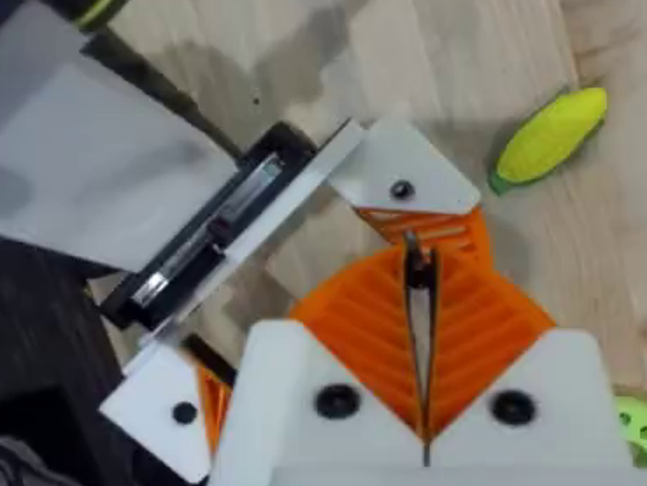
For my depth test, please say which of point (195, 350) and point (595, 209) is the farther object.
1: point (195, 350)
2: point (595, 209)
2
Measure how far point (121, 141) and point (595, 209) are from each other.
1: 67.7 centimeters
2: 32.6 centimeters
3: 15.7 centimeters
2
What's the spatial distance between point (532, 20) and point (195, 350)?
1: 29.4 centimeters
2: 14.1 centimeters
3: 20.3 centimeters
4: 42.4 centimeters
1
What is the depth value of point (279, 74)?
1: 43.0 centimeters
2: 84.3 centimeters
1
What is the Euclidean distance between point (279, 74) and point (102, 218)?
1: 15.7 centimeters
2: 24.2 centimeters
2
